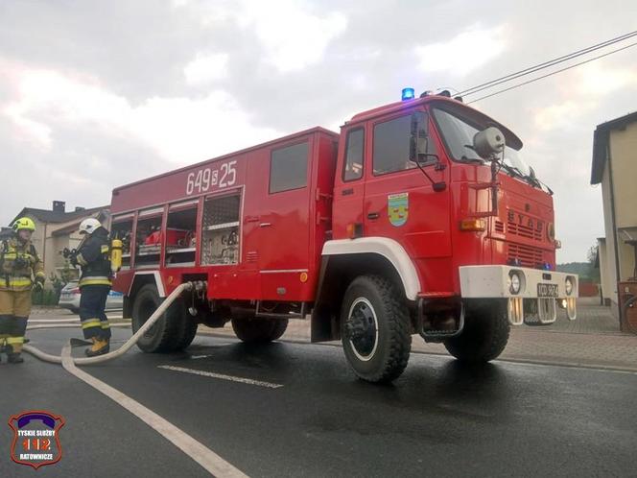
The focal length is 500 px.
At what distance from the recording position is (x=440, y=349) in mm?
8266

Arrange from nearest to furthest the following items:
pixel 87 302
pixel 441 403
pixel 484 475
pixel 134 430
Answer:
pixel 484 475 → pixel 134 430 → pixel 441 403 → pixel 87 302

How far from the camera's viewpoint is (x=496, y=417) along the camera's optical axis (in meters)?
4.10

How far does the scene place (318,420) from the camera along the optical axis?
4012 mm

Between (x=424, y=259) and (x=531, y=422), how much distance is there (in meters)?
1.73

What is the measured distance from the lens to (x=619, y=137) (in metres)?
15.3

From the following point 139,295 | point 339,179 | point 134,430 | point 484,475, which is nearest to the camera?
point 484,475

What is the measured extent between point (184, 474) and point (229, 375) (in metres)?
3.05

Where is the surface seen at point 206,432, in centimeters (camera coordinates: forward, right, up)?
(372, -83, -144)

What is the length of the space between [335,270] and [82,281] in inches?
156

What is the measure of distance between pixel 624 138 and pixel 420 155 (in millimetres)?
13520

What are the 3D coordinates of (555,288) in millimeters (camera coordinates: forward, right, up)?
(5242, 2498, -520)

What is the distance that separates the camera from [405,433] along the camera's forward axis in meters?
3.68

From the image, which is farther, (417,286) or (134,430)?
(417,286)

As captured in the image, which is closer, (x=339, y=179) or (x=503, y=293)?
(x=503, y=293)

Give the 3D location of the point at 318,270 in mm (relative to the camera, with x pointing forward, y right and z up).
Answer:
(5855, -6, -366)

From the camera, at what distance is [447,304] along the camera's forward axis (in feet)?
16.5

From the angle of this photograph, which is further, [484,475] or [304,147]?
[304,147]

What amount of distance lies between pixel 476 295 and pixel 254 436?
2.29 m

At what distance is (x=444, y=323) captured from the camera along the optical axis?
512 cm

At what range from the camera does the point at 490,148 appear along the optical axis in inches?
183

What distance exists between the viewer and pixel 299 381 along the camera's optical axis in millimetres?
5602

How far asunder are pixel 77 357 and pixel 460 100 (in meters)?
6.34
